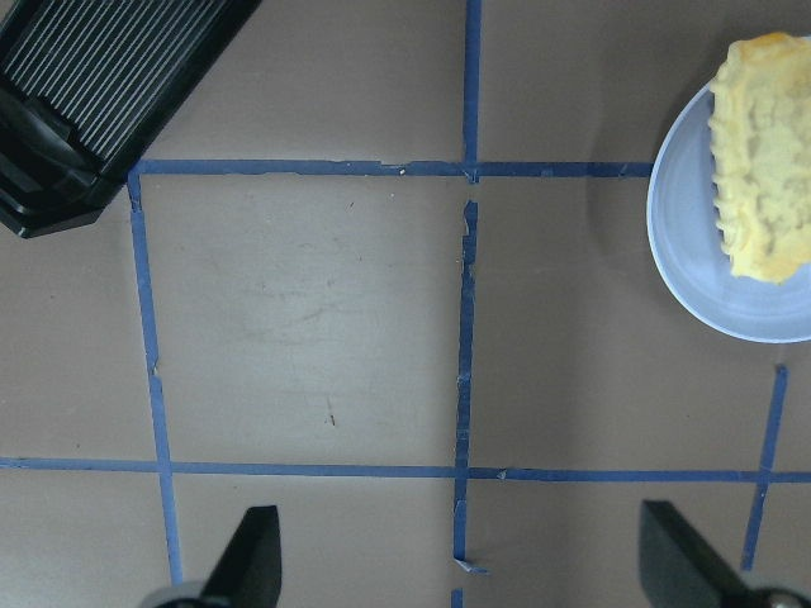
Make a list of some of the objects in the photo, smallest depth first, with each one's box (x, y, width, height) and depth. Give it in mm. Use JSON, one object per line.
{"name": "rectangular golden pastry", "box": [710, 33, 101, 251], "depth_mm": 341}
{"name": "white plate", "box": [648, 86, 163, 257], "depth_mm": 410}

